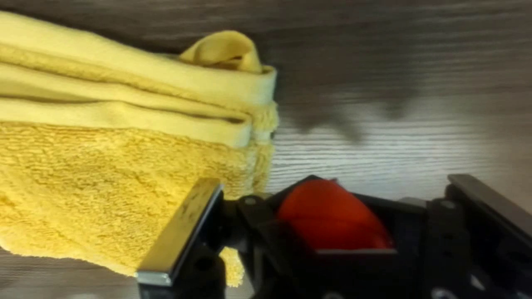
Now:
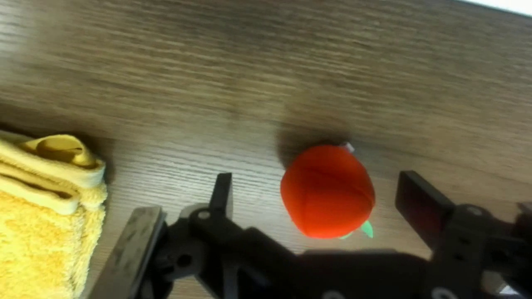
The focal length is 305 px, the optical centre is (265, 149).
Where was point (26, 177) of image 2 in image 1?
[187, 106]
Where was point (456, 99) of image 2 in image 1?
out of view
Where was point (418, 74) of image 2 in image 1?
out of view
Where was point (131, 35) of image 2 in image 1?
out of view
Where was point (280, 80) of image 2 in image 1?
out of view
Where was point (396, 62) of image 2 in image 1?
out of view
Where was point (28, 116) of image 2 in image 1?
[174, 22]
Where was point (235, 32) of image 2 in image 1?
out of view
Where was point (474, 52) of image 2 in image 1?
out of view
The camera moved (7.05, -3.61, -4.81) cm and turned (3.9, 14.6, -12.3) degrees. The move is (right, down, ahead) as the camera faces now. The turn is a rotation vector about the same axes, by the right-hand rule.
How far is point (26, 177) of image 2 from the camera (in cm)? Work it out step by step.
Match in image 1: (187, 106)
Lens distortion: small
Corrected for the turn = (187, 106) rotated by (-3.9, -14.6, 12.3) degrees = (109, 98)
Shift in x = 109 - 26 = 83 px
Pixels from centre = 109 - 265 = -156 px
Depth = (focal length · move right - pixels from centre · move ahead) / shift = (305 · 7.05 - (-156) · (-4.81)) / 83 = (2150.25 - 750.36) / 83 = 1399.89 / 83 = 16.9 cm
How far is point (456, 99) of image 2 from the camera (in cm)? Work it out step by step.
Match in image 1: out of view, so can't triangulate
Estimated depth ≈ 15.8 cm
